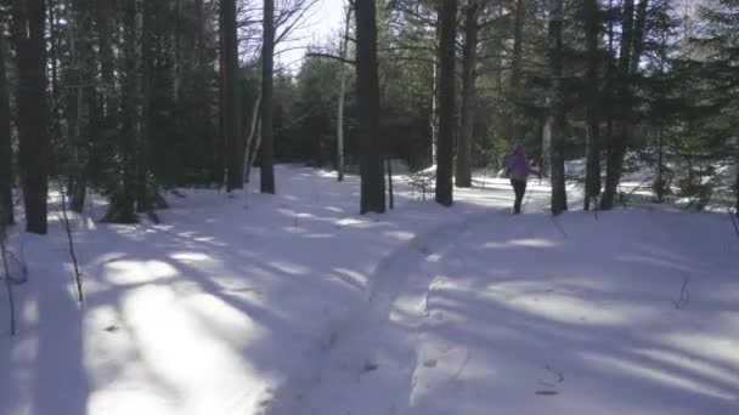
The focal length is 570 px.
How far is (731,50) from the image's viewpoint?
1155 centimetres

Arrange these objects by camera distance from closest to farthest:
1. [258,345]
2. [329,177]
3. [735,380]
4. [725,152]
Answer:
[735,380] < [258,345] < [725,152] < [329,177]

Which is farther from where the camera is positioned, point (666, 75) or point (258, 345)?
point (666, 75)

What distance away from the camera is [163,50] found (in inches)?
853

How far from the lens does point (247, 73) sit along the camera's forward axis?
31.0 meters

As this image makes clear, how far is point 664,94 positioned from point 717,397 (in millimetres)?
9905

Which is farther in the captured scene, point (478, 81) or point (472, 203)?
point (478, 81)

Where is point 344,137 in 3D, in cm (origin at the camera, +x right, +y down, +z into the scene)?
(-182, -512, 4150)

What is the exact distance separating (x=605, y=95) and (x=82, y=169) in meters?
12.4

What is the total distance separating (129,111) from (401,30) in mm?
14850

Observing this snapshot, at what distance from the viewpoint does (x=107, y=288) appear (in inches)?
259

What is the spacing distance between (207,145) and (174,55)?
4.27 metres

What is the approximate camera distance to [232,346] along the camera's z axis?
4.88 m

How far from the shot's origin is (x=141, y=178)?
1394 centimetres

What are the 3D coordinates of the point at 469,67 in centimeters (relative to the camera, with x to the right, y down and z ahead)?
(360, -505, 2038)

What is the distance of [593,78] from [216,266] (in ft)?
29.0

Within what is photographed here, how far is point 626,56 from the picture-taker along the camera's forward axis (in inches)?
477

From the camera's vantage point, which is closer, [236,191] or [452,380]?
[452,380]

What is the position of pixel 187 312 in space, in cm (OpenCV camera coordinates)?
(-181, 105, 565)

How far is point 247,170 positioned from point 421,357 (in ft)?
72.4

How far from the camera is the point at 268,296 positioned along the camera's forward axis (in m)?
6.31

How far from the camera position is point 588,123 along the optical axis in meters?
12.5

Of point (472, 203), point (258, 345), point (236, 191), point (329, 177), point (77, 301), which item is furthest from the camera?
point (329, 177)
